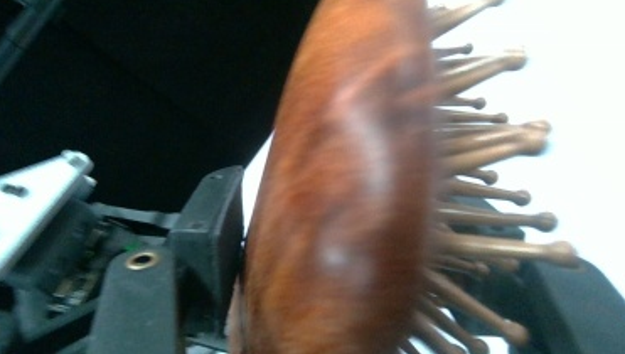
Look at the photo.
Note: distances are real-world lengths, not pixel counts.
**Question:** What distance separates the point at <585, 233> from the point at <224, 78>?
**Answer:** 110.2 cm.

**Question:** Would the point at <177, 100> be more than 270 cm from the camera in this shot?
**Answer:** No.

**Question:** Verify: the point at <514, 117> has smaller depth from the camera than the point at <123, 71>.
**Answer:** Yes.

